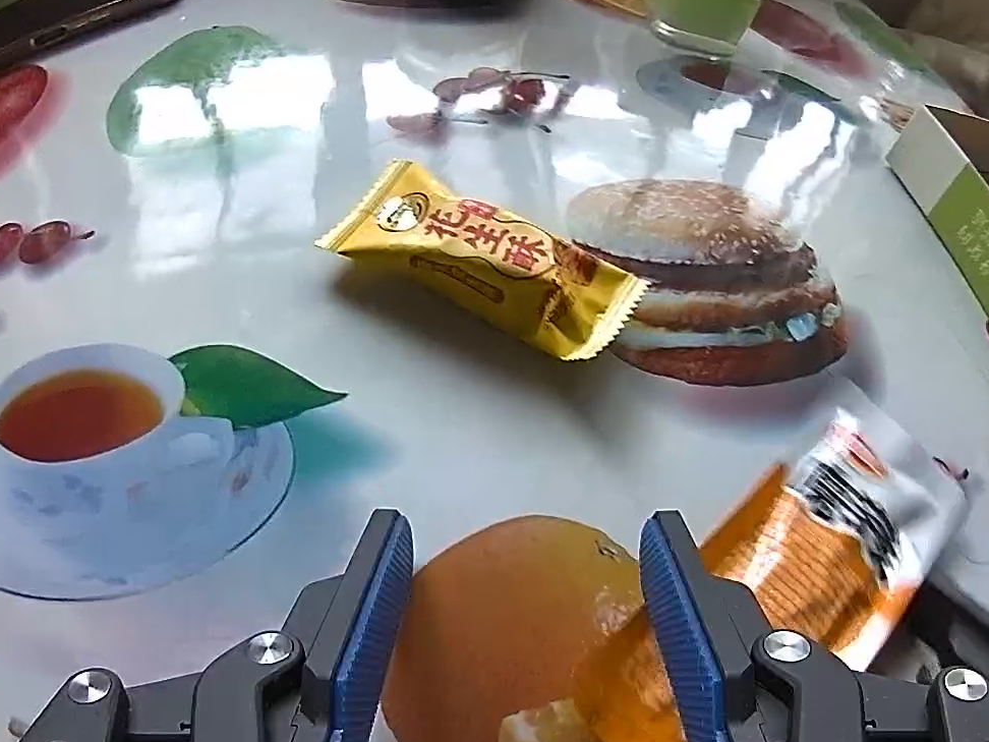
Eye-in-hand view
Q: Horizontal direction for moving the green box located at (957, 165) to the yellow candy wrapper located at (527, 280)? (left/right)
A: left
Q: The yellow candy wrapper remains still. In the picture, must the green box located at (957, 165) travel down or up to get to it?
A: down
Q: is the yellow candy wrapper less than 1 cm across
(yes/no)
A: no
